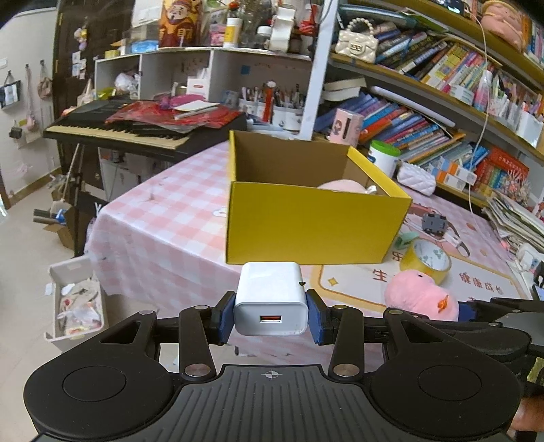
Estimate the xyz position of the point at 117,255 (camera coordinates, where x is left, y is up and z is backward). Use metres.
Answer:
(0.289, -0.038, -0.407)

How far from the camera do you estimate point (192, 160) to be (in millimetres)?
577

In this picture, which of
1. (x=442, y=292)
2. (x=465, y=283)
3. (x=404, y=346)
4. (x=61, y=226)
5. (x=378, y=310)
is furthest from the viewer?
(x=61, y=226)

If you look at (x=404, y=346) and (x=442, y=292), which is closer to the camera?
(x=404, y=346)

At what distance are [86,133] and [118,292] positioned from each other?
63.3 centimetres

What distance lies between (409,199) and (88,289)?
51.64 inches

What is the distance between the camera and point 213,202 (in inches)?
17.32

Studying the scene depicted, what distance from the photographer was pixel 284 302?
0.123m

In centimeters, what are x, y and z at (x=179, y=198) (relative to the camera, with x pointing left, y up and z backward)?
(17.0, 6.6, -43.4)

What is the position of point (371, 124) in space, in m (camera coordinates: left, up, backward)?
(-0.330, 0.373, -0.757)

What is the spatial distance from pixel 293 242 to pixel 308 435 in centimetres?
28.0

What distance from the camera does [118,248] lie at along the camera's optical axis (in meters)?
0.394

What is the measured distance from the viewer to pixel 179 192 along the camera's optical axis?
447 mm

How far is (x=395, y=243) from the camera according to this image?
433 mm

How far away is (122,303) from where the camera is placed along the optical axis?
103.8cm

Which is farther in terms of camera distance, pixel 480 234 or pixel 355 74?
pixel 355 74

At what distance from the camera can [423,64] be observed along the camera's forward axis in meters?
0.583

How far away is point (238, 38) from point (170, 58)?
1.572 feet

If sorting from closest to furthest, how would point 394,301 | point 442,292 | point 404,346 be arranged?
point 404,346 < point 442,292 < point 394,301

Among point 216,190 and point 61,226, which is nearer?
point 216,190

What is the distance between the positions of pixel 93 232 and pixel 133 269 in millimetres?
111

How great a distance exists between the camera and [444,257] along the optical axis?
360 mm

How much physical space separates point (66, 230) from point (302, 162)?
1382 millimetres
